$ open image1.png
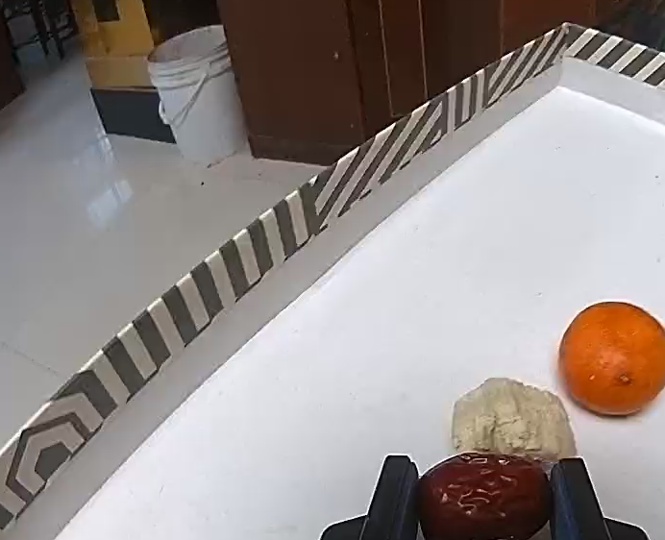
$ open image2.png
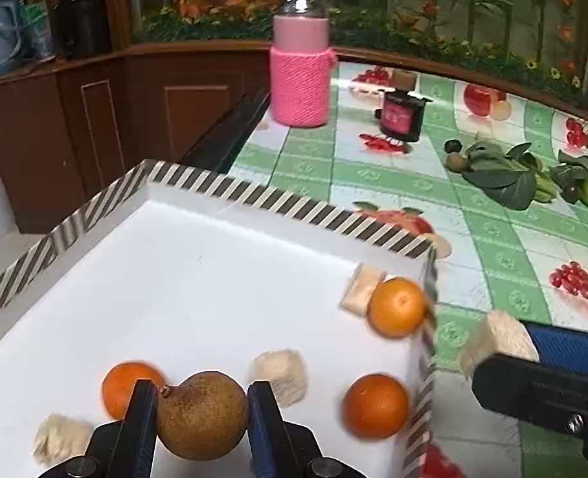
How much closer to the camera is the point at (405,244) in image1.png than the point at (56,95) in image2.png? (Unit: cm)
92.3 centimetres.
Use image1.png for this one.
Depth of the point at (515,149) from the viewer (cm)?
~24.1 centimetres.
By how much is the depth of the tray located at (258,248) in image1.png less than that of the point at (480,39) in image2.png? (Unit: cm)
103.7 centimetres.
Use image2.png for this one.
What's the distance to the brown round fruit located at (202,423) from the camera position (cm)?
~9.6 centimetres.
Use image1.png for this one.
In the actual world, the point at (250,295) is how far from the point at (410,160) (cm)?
~7.8 centimetres.
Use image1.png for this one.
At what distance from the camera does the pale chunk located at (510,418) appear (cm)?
~12.0 centimetres.
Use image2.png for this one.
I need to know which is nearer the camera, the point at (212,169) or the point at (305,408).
The point at (305,408).
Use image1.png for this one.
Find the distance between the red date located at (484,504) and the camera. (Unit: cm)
~10.2 centimetres.
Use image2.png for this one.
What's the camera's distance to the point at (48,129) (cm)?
~120.6 centimetres.
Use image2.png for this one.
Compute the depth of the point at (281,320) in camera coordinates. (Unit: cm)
~22.9 centimetres.
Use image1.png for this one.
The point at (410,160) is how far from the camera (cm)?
~20.8 centimetres.
